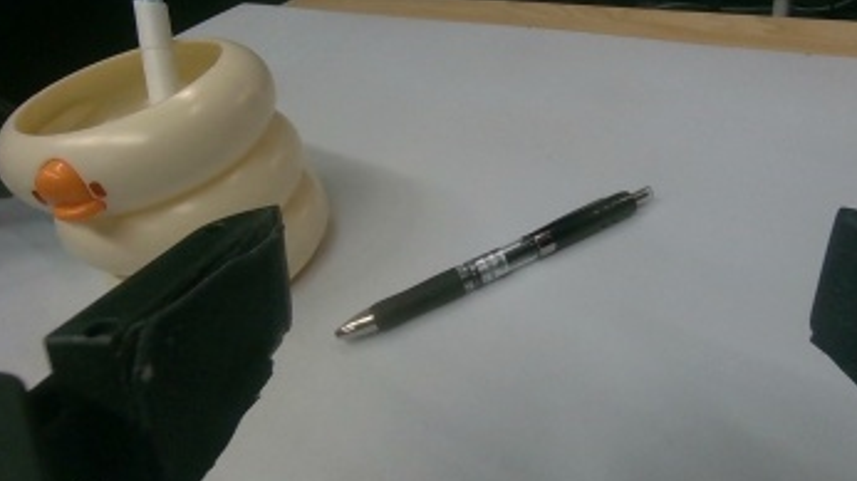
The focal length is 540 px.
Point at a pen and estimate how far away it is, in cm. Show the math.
Location: (496, 261)
Edge pixels: (339, 336), (649, 192)
Apparent span = √((649 - 339)² + (336 - 192)²) = 342 px
Actual span ≈ 14.8 cm
Distance from the camera = focal length × actual span / apparent span = 540 × 14.8 / 342 = 23.4 cm
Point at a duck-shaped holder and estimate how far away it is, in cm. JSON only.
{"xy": [157, 167], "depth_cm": 18.7}
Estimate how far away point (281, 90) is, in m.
0.424
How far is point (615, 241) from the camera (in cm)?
23.5
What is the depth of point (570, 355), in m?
0.196
